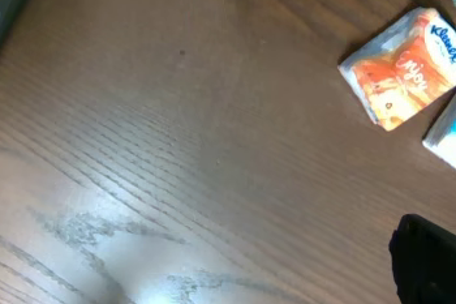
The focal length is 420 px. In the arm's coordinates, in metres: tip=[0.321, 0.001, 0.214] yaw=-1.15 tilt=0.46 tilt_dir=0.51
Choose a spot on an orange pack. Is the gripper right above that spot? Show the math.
Orange pack: at (412, 63)
Going straight down, the gripper lands at: (194, 135)
Gap right in the image: about 0.142 m
Gap up in the image: about 0.053 m
Image right, in the arm's axes = (cos(yaw), sin(yaw)) = (cos(-1.15), sin(-1.15)) = (0.408, -0.913)
Image up, in the arm's axes = (-sin(yaw), cos(yaw)) = (0.913, 0.408)
Move = gap right * image right + gap up * image up = 0.142 * (0.408, -0.913) + 0.053 * (0.913, 0.408) = (0.106, -0.108) m
Goal = tip + move = (0.321, 0.001) + (0.106, -0.108) = (0.427, -0.107) m
Length of the move = sqrt(0.106^2 + (-0.108)^2) = 0.151 m
Lined up (within 0.02 m)? 0.151 >= 0.02, so no
